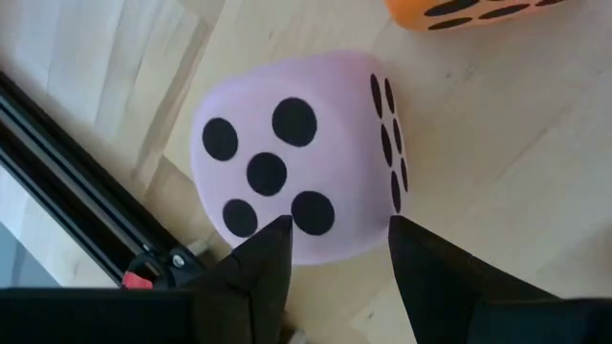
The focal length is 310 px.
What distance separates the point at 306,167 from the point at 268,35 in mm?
114

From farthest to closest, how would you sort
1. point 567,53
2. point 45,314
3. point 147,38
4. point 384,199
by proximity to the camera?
point 147,38, point 567,53, point 384,199, point 45,314

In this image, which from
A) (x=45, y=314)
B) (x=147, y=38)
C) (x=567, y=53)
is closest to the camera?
(x=45, y=314)

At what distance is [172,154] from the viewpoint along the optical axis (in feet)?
0.76

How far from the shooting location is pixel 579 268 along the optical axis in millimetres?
156

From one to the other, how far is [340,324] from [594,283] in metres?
0.14

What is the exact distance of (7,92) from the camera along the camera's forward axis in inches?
10.55

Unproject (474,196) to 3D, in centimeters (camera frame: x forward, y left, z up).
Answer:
(16.5, -8.9, -1.2)

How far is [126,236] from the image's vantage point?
0.796ft

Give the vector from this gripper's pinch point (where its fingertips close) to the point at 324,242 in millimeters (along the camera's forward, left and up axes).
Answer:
(4, 4, -6)

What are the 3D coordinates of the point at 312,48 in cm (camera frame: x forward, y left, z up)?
(17.7, -0.2, 7.3)

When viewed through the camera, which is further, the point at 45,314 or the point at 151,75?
the point at 151,75

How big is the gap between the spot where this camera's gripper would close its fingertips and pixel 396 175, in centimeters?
3.9

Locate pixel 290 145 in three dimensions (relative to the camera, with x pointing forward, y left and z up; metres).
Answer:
(0.107, 0.006, 0.010)

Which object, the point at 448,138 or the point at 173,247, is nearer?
the point at 448,138

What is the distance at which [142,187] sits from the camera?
0.824 ft

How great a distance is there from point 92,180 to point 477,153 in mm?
279

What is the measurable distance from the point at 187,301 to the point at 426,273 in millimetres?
61

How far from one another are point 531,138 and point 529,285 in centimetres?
11.7

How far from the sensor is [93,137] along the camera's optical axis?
10.12 inches

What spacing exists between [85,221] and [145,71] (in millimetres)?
136

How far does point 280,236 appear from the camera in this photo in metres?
0.09

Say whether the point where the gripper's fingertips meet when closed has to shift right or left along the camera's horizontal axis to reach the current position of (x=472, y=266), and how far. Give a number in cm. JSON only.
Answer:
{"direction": "right", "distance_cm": 2.7}

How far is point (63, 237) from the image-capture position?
0.906 feet

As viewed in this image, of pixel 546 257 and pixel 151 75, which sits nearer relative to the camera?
pixel 546 257

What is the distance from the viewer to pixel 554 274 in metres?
0.16

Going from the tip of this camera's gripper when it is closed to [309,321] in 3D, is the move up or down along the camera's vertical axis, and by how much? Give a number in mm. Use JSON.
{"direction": "down", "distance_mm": 87}
